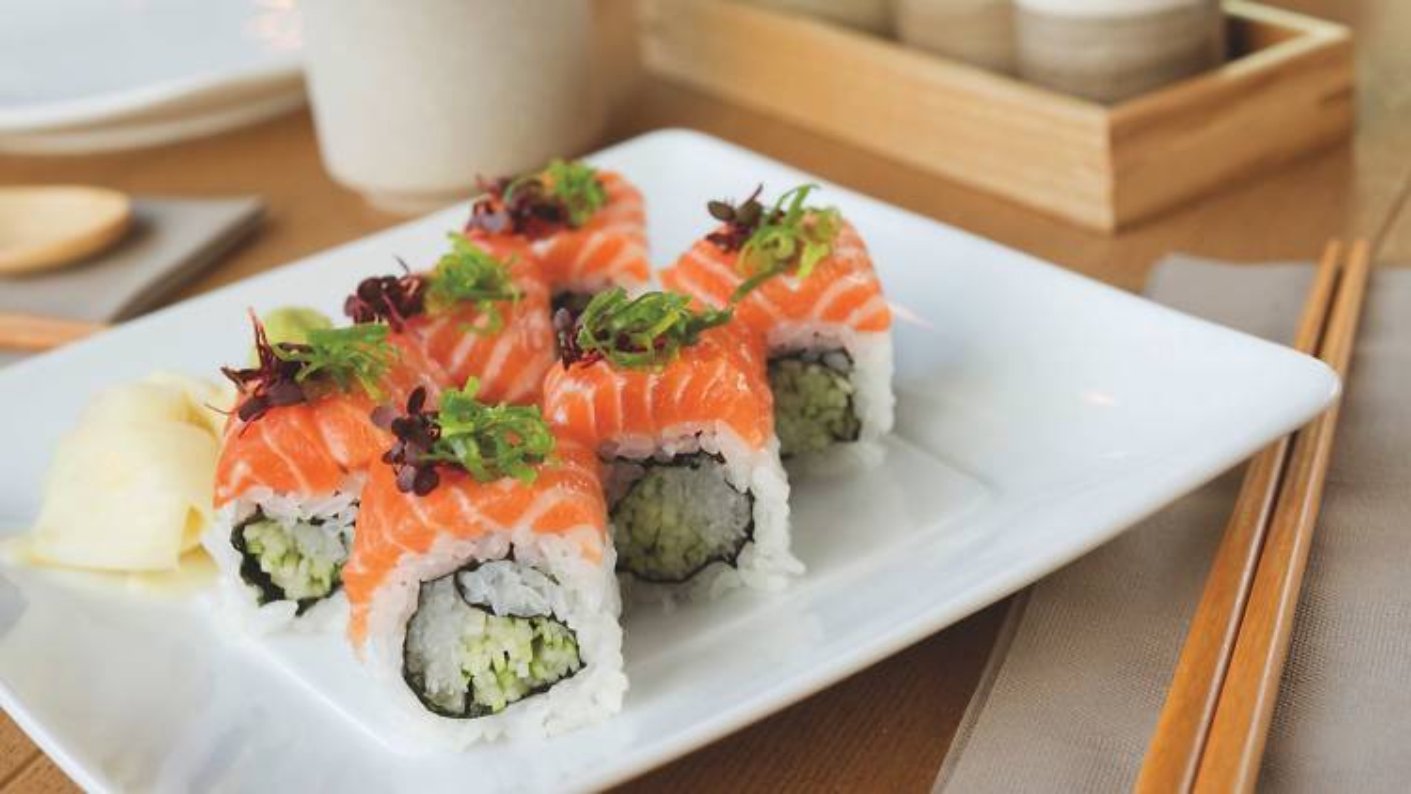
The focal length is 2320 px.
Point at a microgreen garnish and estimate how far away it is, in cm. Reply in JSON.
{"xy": [463, 439], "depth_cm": 36.1}
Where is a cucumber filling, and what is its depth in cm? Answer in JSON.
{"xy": [480, 653], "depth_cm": 37.0}
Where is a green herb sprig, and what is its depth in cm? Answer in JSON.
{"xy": [634, 328], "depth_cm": 39.6}
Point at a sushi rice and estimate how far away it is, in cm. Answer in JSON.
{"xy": [499, 636], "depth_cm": 37.1}
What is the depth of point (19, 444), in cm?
46.1
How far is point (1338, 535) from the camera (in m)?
0.384
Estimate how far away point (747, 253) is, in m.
0.429
